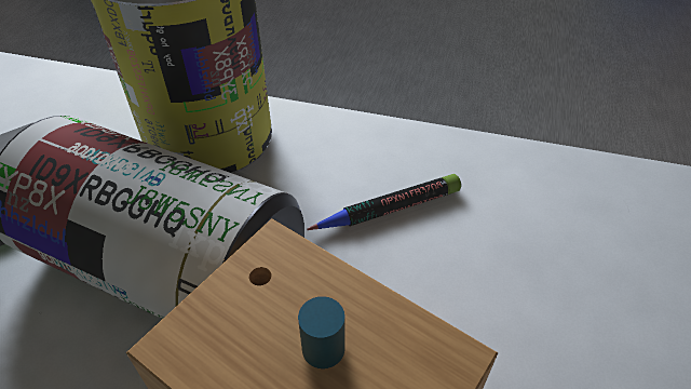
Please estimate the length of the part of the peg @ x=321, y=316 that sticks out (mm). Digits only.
16
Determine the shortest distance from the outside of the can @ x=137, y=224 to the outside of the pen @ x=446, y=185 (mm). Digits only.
21
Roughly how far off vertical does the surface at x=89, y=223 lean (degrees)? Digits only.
46
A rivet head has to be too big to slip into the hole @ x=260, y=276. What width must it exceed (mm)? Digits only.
7
